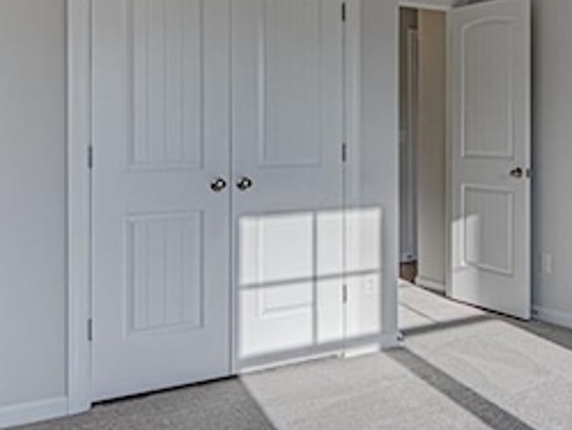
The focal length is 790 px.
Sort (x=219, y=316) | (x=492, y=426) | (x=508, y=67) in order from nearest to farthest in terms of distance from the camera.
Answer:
1. (x=492, y=426)
2. (x=219, y=316)
3. (x=508, y=67)

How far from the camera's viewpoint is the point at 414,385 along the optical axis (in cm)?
377

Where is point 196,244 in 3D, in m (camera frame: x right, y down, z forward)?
(-0.40, 0.13, 3.95)

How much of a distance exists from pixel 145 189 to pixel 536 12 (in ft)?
8.82

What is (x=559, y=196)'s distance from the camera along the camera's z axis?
4.73 meters

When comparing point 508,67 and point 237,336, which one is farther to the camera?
point 508,67

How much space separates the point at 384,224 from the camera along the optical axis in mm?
4400

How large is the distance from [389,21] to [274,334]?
1.78 meters

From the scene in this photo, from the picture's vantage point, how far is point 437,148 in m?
5.88

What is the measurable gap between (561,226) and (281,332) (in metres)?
1.87

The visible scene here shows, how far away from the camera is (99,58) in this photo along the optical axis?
3660 millimetres

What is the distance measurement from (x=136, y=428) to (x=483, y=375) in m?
1.57

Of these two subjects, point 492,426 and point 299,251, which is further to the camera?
point 299,251

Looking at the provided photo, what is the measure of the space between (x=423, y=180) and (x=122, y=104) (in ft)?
9.49

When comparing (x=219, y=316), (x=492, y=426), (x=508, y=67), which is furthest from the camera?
(x=508, y=67)

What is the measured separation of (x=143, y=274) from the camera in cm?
386

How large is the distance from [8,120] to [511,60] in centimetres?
292

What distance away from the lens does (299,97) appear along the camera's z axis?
4097 mm

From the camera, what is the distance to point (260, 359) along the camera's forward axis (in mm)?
4147

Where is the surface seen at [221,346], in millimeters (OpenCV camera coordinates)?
(-280, 622, 4062)

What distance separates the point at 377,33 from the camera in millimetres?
4271

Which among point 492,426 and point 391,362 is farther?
point 391,362

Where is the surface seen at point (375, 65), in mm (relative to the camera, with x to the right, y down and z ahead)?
(492, -822, 4288)
